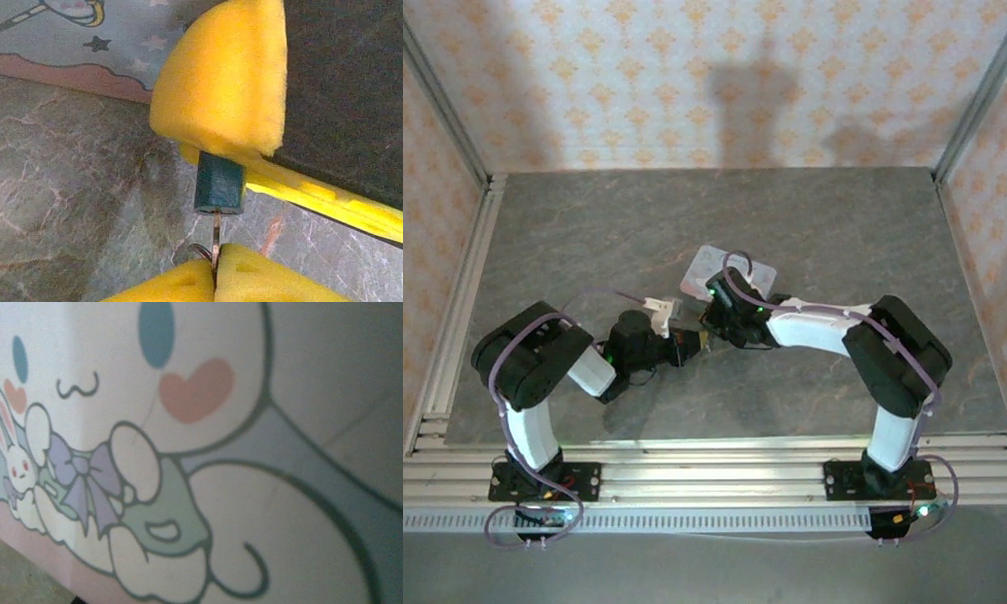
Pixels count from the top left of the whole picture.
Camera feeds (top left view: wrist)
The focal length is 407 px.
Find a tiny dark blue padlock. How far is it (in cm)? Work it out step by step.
Position in the image: (217, 181)
Endpoints: (195, 182), (244, 186)
Apparent size = sqrt((244 - 195)**2 + (186 - 182)**2) = 49 px
Actual size ~ 1.1 cm
Distance from the camera = focal length * actual size / apparent size = 407 * 1.1 / 49 = 9.1 cm
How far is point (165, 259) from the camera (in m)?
0.12
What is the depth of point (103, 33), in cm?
9.4
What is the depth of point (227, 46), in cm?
7.7
